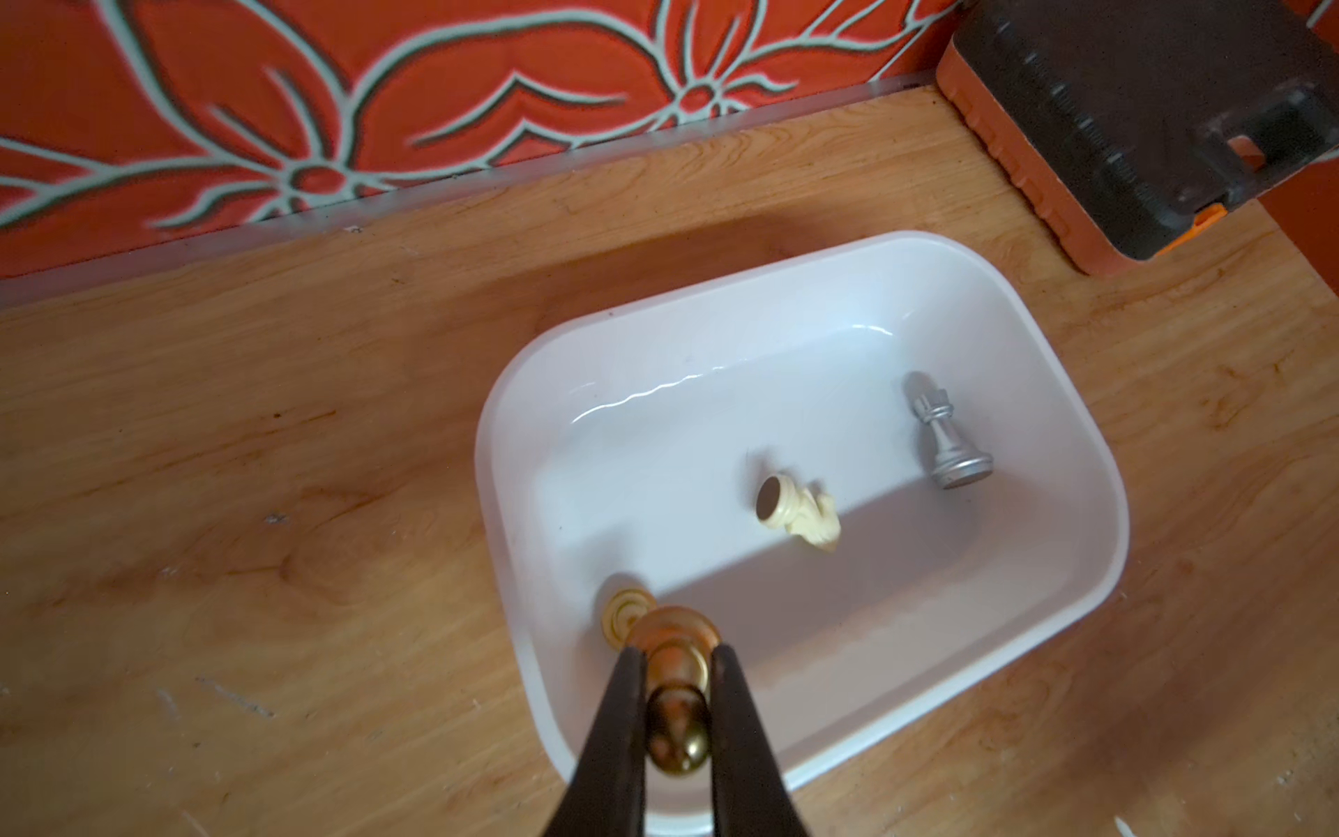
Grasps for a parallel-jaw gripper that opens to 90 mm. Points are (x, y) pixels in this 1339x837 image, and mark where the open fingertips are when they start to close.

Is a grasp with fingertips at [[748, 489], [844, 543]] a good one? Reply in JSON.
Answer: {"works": false, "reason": "slips"}

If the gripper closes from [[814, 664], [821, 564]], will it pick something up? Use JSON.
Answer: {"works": false, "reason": "misses"}

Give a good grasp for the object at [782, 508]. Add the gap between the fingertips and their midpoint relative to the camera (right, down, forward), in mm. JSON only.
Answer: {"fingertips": [[763, 563], [810, 461]], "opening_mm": 54, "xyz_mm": [54, 48, 228]}

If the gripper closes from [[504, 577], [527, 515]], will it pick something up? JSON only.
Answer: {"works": false, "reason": "too_narrow"}

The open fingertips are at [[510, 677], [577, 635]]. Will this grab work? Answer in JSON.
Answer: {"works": true}

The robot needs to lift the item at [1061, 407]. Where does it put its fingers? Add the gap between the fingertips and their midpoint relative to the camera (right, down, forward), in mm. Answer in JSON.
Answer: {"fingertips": [[879, 605], [923, 725]], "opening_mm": 44, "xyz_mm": [90, 98, 189]}

